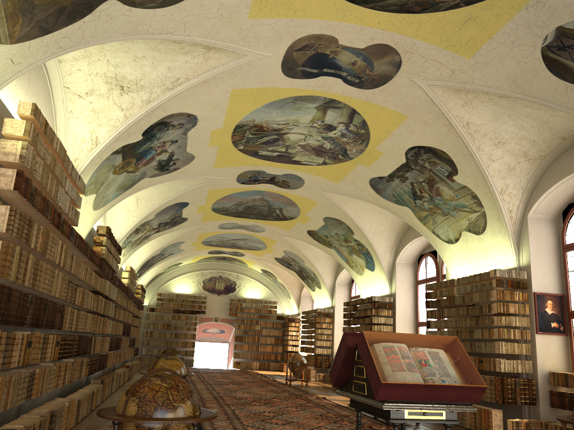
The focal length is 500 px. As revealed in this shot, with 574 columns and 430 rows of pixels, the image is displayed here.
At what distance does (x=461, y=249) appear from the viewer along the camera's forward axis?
584 inches

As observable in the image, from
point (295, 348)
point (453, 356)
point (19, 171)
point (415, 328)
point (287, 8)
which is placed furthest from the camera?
point (295, 348)

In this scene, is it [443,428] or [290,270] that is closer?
[443,428]

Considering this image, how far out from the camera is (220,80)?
10.4m

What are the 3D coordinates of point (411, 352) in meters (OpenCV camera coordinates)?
(1.45, 1.48, 5.76)

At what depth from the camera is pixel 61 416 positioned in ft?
27.5

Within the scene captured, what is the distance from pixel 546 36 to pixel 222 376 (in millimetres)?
22042

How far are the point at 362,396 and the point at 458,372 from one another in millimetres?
1176

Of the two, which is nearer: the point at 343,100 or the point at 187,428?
the point at 187,428

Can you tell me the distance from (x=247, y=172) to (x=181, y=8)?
369 inches

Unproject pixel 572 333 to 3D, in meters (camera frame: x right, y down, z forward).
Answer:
(6.82, 2.60, 11.89)

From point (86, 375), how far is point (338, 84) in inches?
384

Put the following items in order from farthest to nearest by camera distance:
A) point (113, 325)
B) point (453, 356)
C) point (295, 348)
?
point (295, 348)
point (113, 325)
point (453, 356)

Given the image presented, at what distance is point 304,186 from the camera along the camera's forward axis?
17997 millimetres

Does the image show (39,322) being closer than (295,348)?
Yes

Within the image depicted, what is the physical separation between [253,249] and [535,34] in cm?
2339

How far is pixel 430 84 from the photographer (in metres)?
10.5

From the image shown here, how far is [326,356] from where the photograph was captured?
27.1 m

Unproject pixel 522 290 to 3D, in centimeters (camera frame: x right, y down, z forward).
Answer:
(592, 166, 1252)

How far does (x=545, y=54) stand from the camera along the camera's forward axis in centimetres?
859

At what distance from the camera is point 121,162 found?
12.0m

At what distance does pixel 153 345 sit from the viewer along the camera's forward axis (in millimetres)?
33401

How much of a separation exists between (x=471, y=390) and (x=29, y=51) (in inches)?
267
